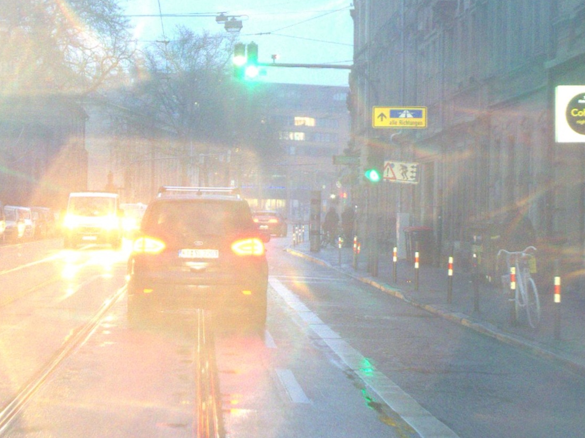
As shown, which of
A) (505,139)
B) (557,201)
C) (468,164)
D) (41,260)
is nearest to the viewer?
(41,260)

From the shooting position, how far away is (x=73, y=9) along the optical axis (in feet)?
206

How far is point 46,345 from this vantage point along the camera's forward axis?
19.9 meters

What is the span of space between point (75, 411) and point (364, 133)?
32180 mm

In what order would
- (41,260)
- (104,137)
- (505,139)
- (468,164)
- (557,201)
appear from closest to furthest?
(104,137) → (41,260) → (557,201) → (505,139) → (468,164)

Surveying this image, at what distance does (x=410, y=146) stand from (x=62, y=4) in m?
20.6

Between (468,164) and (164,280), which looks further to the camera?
(468,164)

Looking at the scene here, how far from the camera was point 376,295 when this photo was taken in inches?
1784

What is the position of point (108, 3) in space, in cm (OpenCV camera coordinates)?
(-635, -737, 6276)

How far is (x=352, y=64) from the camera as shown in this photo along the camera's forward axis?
45.3 m

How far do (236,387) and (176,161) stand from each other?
2.92m

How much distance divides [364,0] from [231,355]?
77.1 ft

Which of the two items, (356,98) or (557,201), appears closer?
(557,201)

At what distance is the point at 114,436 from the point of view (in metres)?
12.3

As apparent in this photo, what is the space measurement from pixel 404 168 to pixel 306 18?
24.0 feet

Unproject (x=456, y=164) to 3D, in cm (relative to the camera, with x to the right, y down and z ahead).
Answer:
(452, -150, 5048)

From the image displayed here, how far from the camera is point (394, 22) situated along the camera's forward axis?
148 ft

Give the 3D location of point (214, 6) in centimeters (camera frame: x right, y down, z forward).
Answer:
(-192, -521, 4495)

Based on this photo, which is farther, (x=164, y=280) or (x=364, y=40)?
(x=364, y=40)

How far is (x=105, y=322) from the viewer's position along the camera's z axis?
74.7ft

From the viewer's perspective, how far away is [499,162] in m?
44.5

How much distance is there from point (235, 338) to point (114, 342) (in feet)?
5.17

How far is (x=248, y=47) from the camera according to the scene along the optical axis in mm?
45187
